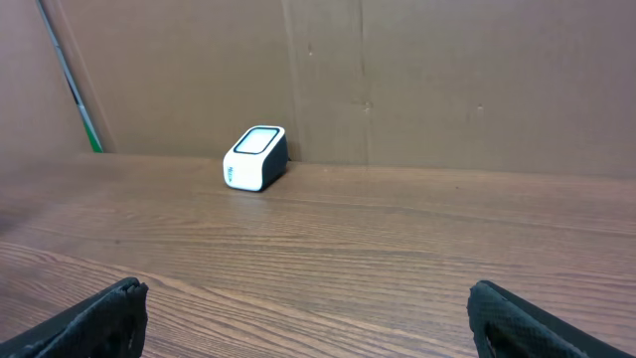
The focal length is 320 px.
The scanner measures 125 mm across.
From the viewpoint of this photo, the scanner is 580 mm away.
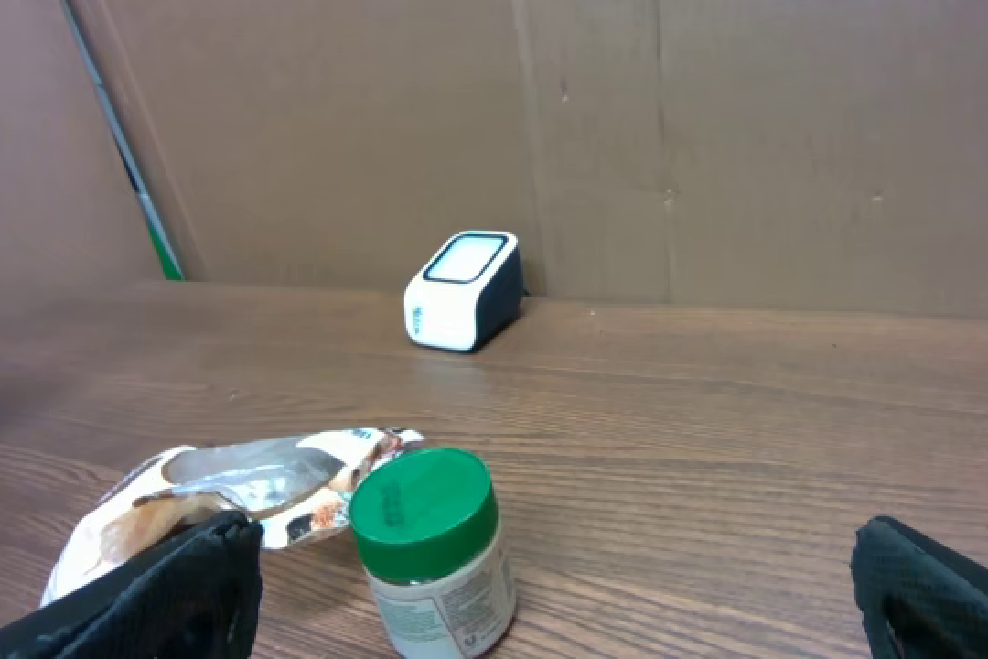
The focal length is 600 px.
From the viewpoint of this photo, the scanner is 580 mm away.
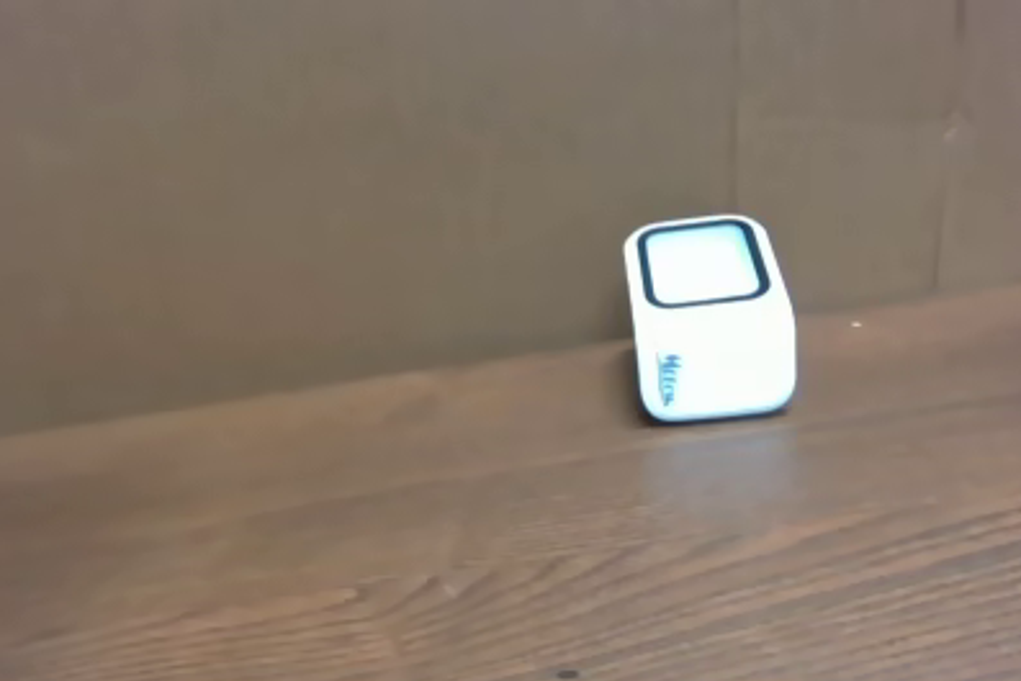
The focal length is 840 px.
From the viewpoint of this photo, the scanner is 478 mm away.
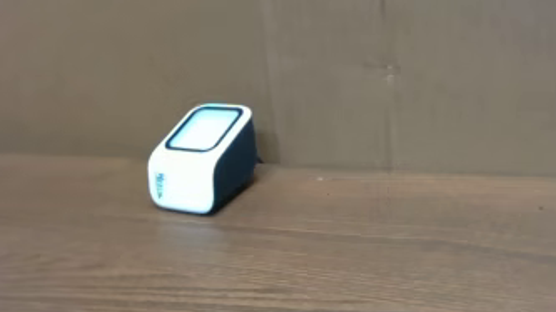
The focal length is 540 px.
From the viewpoint of this photo, the scanner is 579 mm away.
